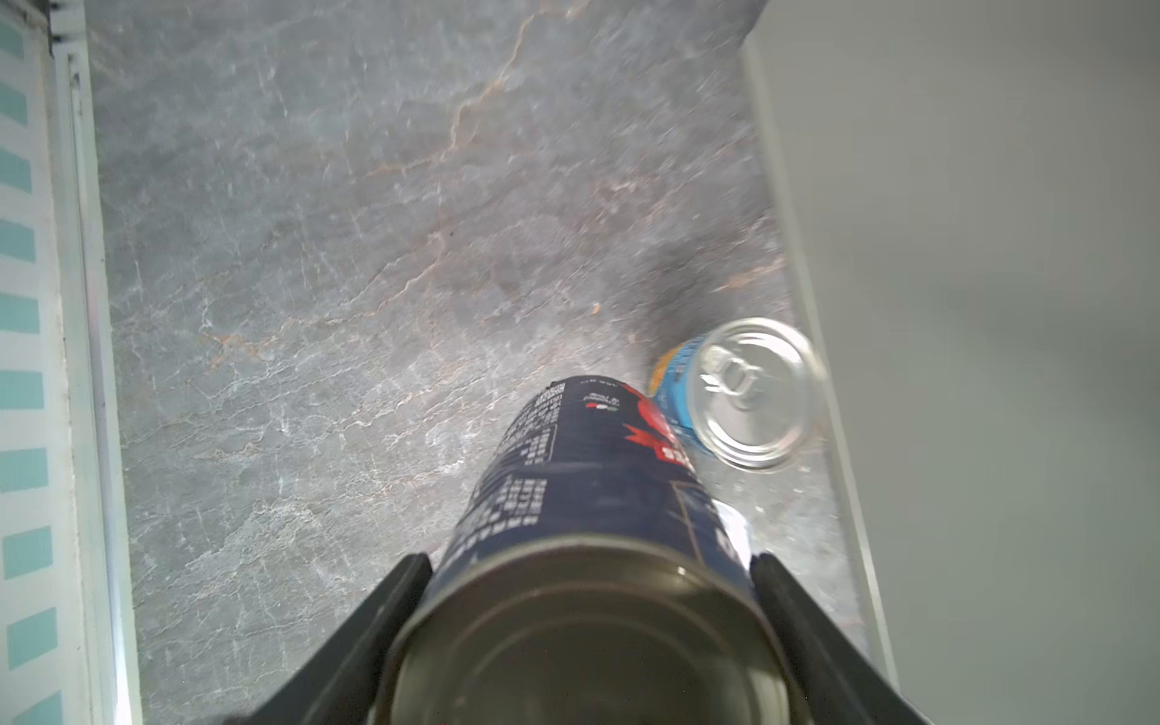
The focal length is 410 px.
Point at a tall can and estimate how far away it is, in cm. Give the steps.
Position in the image: (734, 388)
Opposite edges: (704, 334), (793, 454)
Size in the image = sqrt((793 - 704)^2 + (454 - 334)^2) = 149 px
Real size: about 8.4 cm
Depth = focal length * real size / size in the image = 410 * 8.4 / 149 = 23.1 cm
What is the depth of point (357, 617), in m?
0.073
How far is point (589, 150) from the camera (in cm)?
36.5
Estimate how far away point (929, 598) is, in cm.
27.2
